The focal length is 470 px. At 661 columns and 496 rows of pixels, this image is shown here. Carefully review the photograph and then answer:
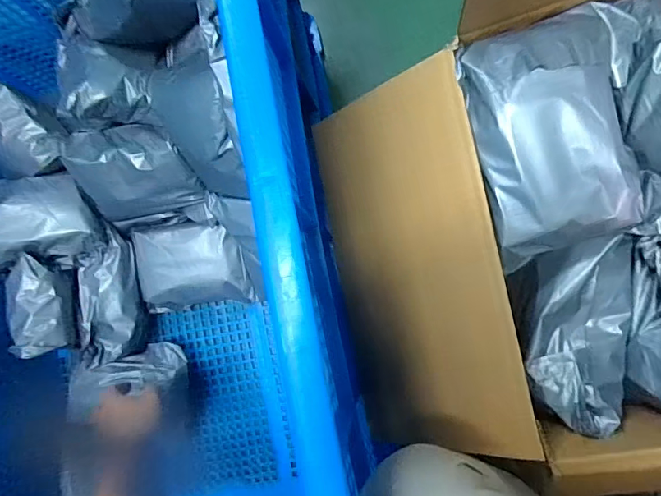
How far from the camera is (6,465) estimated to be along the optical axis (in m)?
0.613

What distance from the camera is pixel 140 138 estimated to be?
0.604 metres

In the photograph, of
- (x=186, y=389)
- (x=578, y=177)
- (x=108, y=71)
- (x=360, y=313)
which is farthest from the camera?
(x=186, y=389)

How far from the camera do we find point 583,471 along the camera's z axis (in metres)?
0.339

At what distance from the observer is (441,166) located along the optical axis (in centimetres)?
38.9

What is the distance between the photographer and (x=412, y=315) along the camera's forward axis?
1.391ft

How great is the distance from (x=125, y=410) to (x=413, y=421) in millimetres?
314

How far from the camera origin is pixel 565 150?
1.146ft

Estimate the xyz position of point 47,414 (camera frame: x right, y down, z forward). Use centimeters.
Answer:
(-41.9, 24.6, 68.7)

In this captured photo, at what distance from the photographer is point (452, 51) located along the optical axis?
37.3cm

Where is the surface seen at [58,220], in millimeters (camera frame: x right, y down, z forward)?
(-373, -38, 638)

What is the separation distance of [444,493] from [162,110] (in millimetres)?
528

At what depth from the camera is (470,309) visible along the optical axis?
375 millimetres

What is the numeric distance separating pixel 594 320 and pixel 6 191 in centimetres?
71.4

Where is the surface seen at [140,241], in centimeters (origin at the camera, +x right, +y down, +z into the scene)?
(-28.5, -1.0, 69.5)

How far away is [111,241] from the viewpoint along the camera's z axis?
67.2cm

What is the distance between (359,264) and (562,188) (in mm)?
195

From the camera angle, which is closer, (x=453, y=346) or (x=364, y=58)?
(x=453, y=346)

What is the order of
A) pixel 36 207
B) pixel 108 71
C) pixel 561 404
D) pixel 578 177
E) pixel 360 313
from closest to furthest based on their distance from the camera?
pixel 578 177 → pixel 561 404 → pixel 360 313 → pixel 108 71 → pixel 36 207

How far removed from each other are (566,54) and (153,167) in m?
0.487

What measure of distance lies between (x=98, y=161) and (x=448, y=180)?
0.462 meters

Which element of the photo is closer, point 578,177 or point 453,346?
point 578,177

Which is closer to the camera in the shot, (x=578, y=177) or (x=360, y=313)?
(x=578, y=177)
